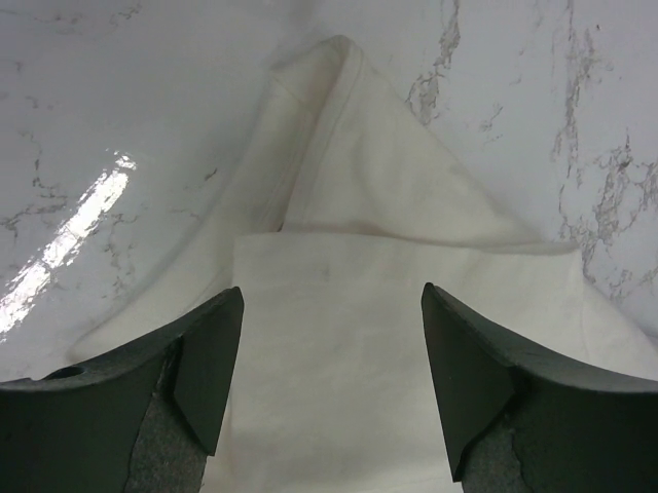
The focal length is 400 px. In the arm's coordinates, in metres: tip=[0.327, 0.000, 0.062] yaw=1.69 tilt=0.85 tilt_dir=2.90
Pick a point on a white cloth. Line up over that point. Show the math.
White cloth: pixel (332, 413)
Going straight down, the gripper lands at: (298, 280)
Offset right in the picture ≈ 0.018 m
Offset up in the picture ≈ -0.072 m
Picture right, in the arm's axes = (cos(yaw), sin(yaw)) = (cos(1.69), sin(1.69)) = (-0.119, 0.993)
Picture up, in the arm's axes = (-sin(yaw), cos(yaw)) = (-0.993, -0.119)
Move = offset right · picture right + offset up · picture up = 0.018 · (-0.119, 0.993) + (-0.072) · (-0.993, -0.119) = (0.069, 0.026) m
Goal = tip + move = (0.327, 0.000) + (0.069, 0.026) = (0.396, 0.026) m
Distance to move = √(0.069² + 0.026²) = 0.074 m
Lined up already (within 0.02 m)? 0.074 ≥ 0.02, so no
